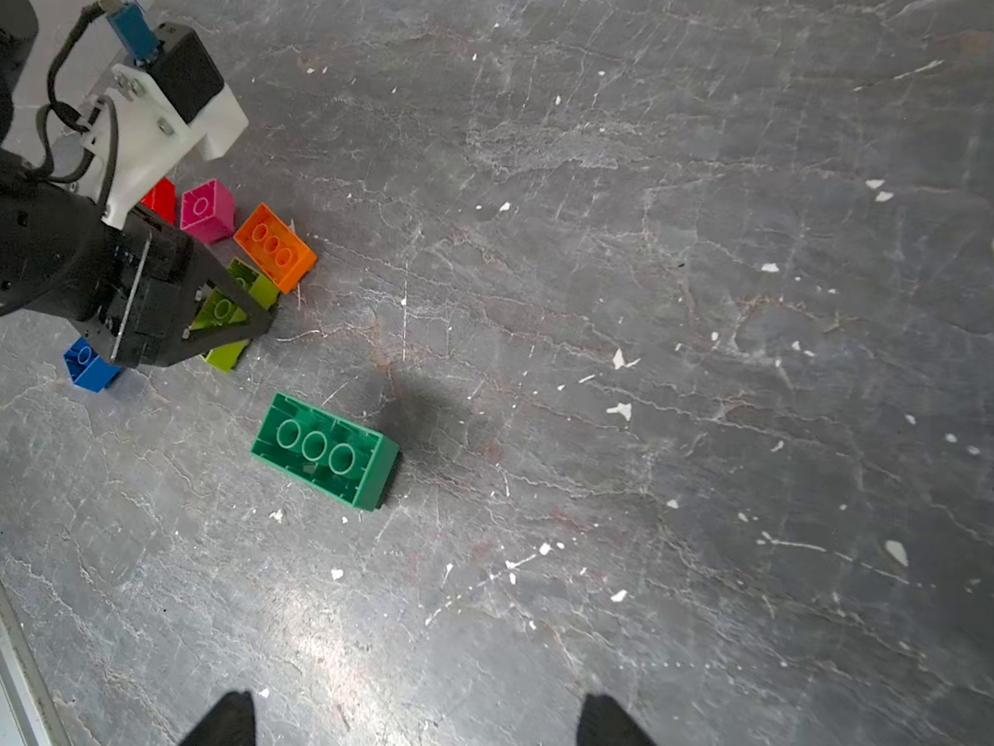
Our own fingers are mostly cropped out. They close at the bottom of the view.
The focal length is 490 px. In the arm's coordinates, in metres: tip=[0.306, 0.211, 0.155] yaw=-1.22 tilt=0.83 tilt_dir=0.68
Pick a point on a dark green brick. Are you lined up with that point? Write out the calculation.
Dark green brick: at (324, 452)
Where the gripper would land if lowered vertically: (532, 653)
Error right in the picture ≈ -0.084 m
Error up in the picture ≈ 0.082 m
Picture right, in the arm's axes = (cos(yaw), sin(yaw)) = (cos(-1.22), sin(-1.22)) = (0.344, -0.939)
Picture up, in the arm's axes = (-sin(yaw), cos(yaw)) = (0.939, 0.344)
Move = error right × picture right + error up × picture up = -0.084 × (0.344, -0.939) + 0.082 × (0.939, 0.344) = (0.048, 0.107) m
New position = tip + move = (0.306, 0.211) + (0.048, 0.107) = (0.354, 0.318) m
Length of the move = √(0.048² + 0.107²) = 0.117 m
Lined up (within 0.02 m)? 0.117 ≥ 0.02, so no
